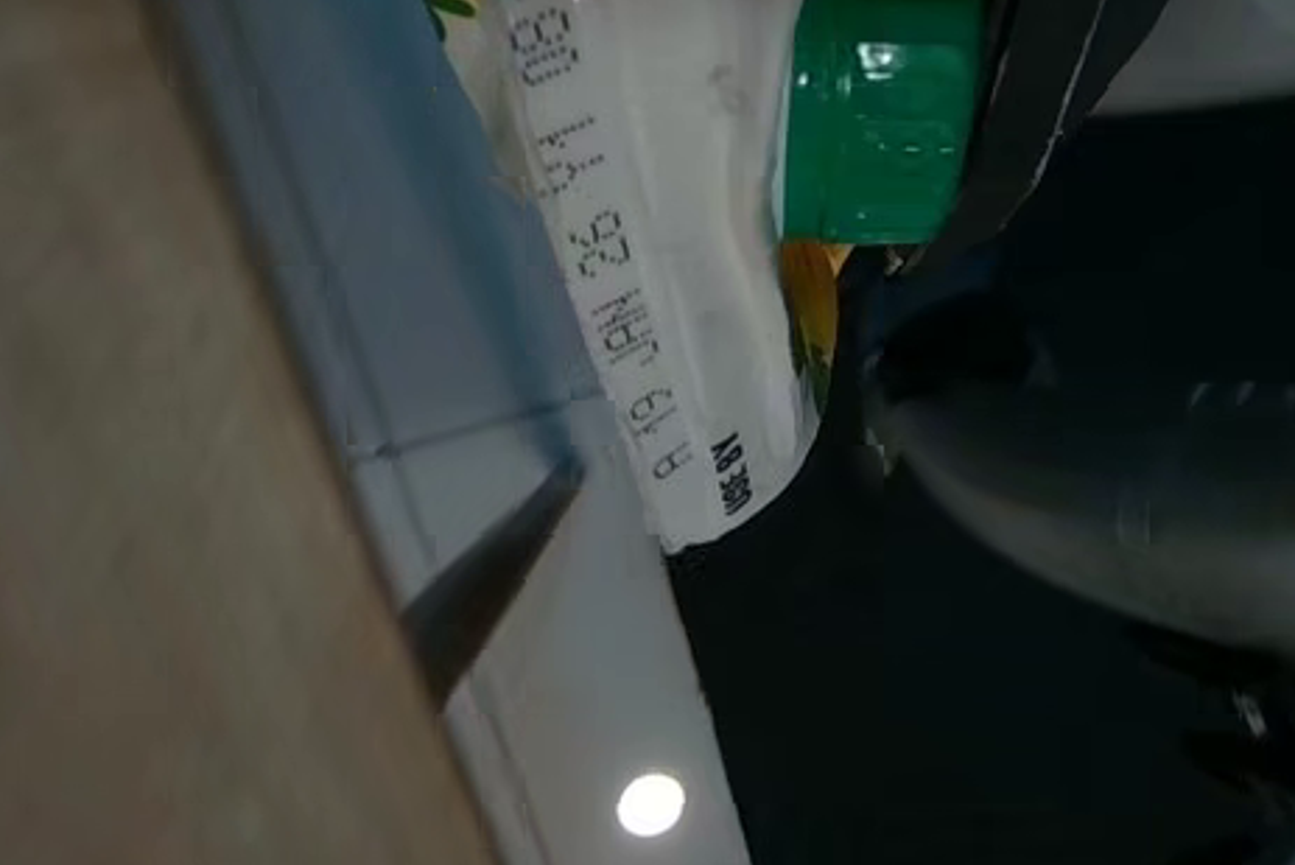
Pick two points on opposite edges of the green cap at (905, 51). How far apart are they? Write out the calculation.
True size ≈ 1.2 cm
Edge pixels: (794, 40), (980, 60)
Size in pixels = √((980 - 794)² + (60 - 40)²) = 187 px
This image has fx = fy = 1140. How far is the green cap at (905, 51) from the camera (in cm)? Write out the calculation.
Depth = focal length · true size / size in pixels = 1140 · 1.2 / 187 = 7.3 cm
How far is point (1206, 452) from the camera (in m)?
0.40
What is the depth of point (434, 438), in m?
0.93
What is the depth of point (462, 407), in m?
0.94
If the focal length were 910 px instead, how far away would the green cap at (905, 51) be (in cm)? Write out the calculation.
Depth = focal length · true size / size in pixels = 910 · 1.2 / 187 = 5.8 cm
